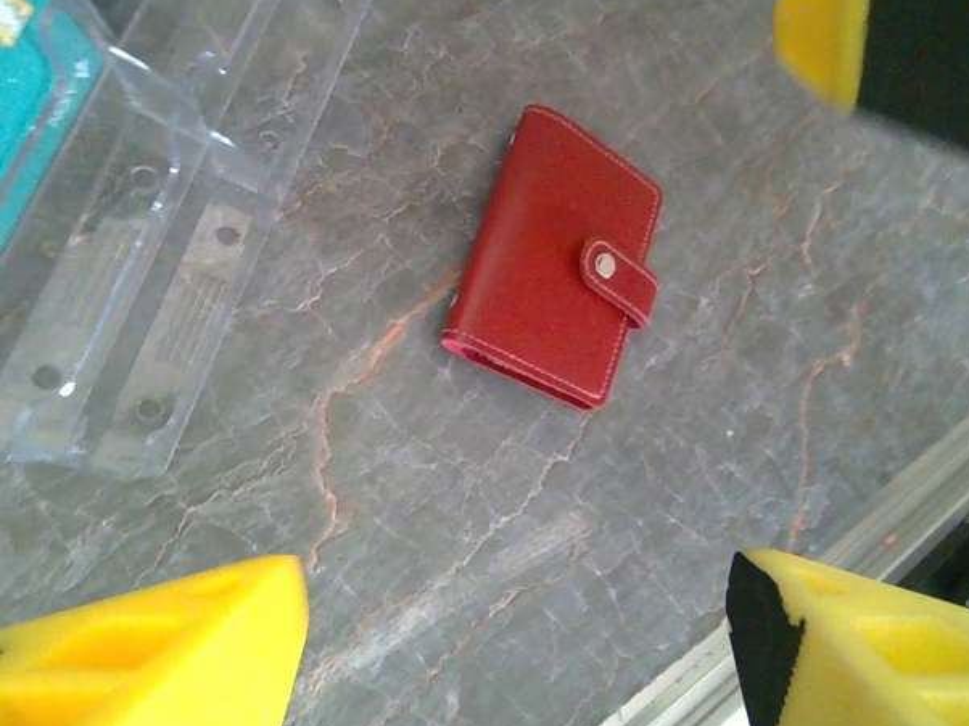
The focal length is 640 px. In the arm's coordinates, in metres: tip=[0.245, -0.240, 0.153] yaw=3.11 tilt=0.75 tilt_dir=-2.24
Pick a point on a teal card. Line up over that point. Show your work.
Teal card: pixel (24, 82)
Where the gripper would land: (321, 498)
Offset right in the picture ≈ -0.079 m
Offset up in the picture ≈ 0.101 m
Picture right, in the arm's axes = (cos(yaw), sin(yaw)) = (cos(3.11), sin(3.11)) = (-1.000, 0.032)
Picture up, in the arm's axes = (-sin(yaw), cos(yaw)) = (-0.032, -1.000)
Move = offset right × picture right + offset up × picture up = -0.079 × (-1.000, 0.032) + 0.101 × (-0.032, -1.000) = (0.076, -0.104) m
Target = tip + move = (0.245, -0.240) + (0.076, -0.104) = (0.321, -0.344) m
Length of the move = √(0.076² + (-0.104)²) = 0.129 m
Already lined up (within 0.02 m)? 0.129 ≥ 0.02, so no
